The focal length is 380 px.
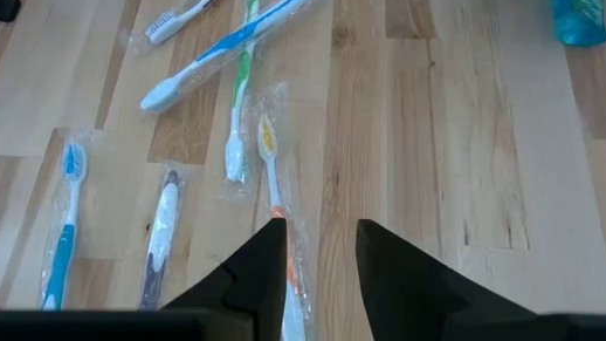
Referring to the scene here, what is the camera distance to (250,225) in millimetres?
259

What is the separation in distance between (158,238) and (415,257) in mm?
211

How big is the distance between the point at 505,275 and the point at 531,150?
0.292 ft

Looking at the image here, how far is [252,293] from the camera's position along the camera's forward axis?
64mm

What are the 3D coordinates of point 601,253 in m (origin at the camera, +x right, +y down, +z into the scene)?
(0.182, 0.051, 0.239)

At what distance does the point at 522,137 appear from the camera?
0.884 feet

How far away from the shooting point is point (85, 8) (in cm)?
34.6

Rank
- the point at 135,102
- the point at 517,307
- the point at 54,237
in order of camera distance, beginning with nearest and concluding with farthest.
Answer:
the point at 517,307 → the point at 54,237 → the point at 135,102

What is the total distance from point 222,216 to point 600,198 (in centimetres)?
24.8

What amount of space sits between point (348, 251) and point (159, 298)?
0.127 meters

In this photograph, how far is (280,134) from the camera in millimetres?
283

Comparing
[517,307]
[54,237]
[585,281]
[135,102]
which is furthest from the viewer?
[135,102]

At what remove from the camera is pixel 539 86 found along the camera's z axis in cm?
28.3

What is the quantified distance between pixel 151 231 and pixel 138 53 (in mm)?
160

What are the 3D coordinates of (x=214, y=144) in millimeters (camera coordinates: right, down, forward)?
(-67, -19, 284)

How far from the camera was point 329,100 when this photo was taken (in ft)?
0.955

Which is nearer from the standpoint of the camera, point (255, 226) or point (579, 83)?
point (255, 226)

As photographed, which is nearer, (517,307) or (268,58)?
(517,307)

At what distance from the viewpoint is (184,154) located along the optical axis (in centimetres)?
28.3

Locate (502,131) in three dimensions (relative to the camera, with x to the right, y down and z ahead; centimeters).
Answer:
(14.0, -2.7, 27.2)

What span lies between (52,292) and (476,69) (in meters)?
0.335

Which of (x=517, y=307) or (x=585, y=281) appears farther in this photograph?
(x=585, y=281)

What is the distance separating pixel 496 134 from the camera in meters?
0.272
